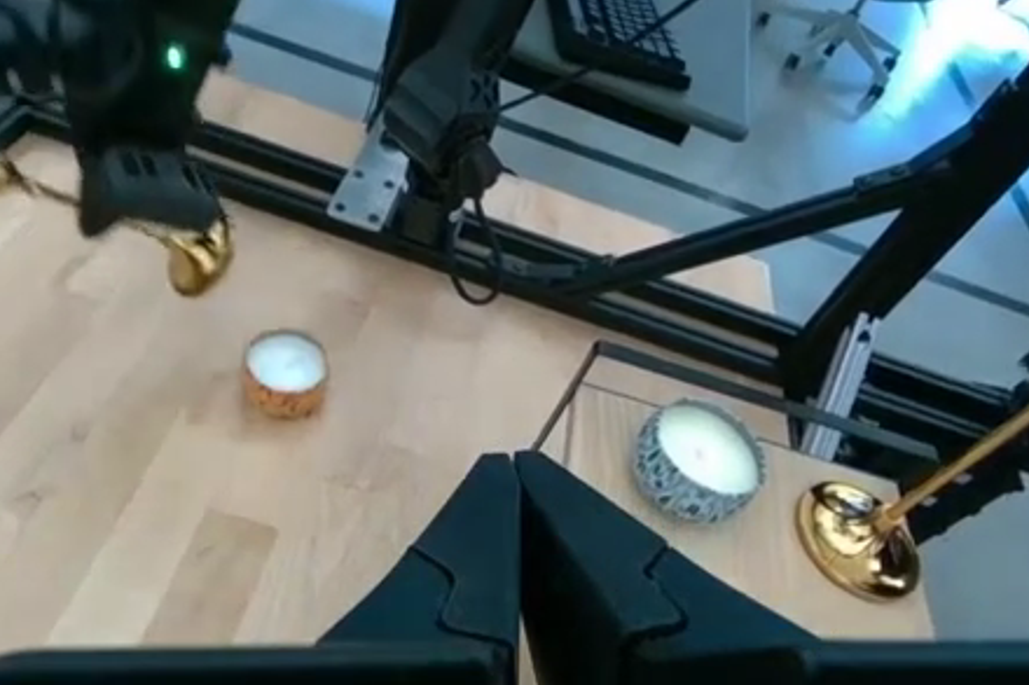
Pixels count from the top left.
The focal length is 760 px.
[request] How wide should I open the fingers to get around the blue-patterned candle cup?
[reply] 5.9 cm.
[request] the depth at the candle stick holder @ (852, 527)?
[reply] 39.4 cm.
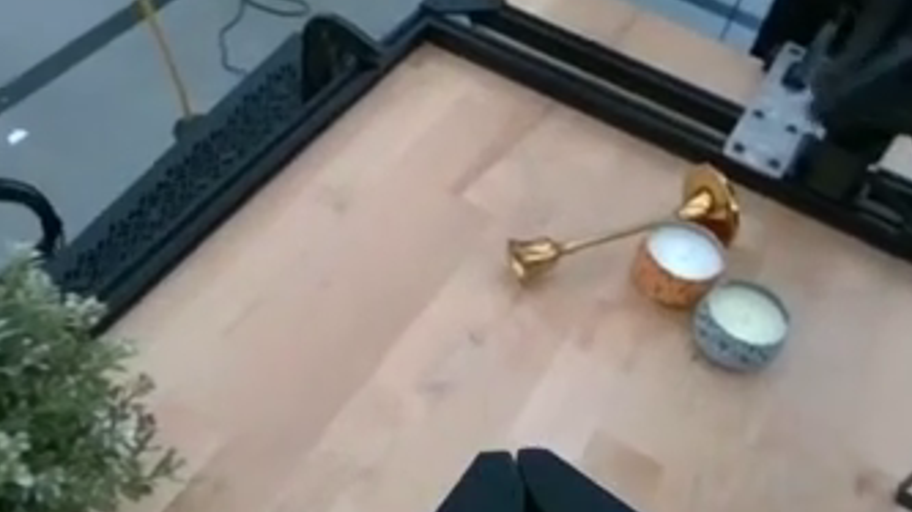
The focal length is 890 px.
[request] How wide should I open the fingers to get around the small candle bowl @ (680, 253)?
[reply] 5.6 cm.
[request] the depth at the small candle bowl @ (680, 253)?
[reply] 63.0 cm.
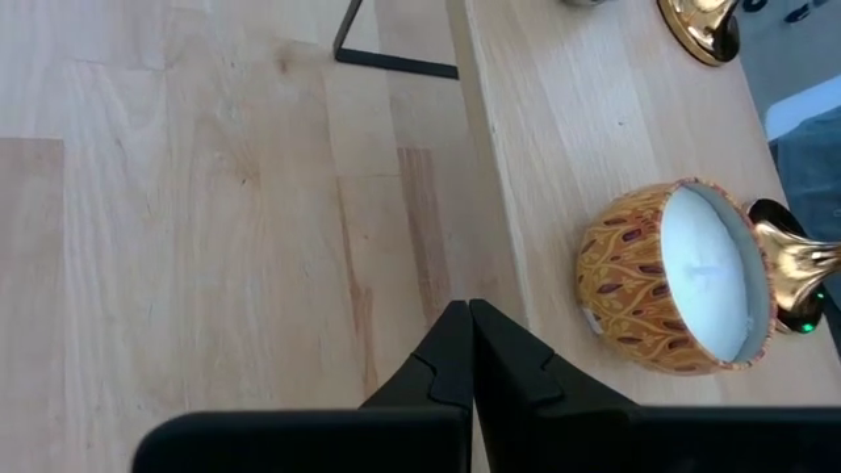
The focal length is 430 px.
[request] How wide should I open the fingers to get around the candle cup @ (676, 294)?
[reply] 6.5 cm.
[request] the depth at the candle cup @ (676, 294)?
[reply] 11.7 cm.
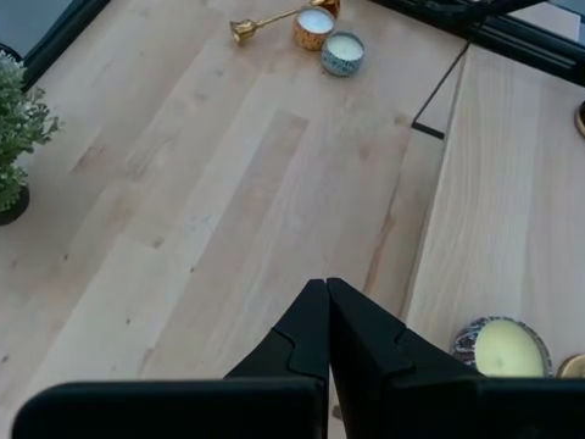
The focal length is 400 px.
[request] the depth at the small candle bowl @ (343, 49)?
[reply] 57.4 cm.
